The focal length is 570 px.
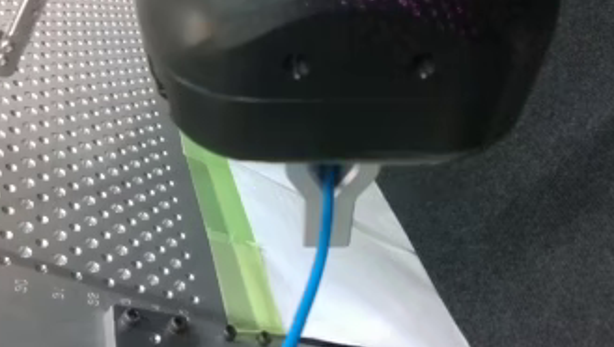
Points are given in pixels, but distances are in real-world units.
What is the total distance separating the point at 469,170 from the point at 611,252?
0.702 ft

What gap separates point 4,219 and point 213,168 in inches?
8.58

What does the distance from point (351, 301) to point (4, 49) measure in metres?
0.358

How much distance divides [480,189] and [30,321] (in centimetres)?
55.9

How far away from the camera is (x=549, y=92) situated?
0.704 meters

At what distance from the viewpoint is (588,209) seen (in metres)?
0.596

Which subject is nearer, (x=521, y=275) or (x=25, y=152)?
(x=25, y=152)

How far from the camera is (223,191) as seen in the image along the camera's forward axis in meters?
0.498

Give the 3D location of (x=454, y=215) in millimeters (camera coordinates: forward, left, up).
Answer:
(715, -184, -53)

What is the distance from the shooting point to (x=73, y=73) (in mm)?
488

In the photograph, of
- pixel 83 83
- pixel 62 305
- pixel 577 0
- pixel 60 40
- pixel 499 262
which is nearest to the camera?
pixel 62 305

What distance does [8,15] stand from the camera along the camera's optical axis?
19.31 inches

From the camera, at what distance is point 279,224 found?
522mm

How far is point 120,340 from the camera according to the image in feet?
0.996

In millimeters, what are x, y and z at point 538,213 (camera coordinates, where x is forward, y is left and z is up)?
(639, -256, -45)

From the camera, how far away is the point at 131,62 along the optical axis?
1.881 ft

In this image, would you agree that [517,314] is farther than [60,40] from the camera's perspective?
Yes

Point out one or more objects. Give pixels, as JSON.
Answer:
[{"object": "blue cable", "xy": [312, 290]}]
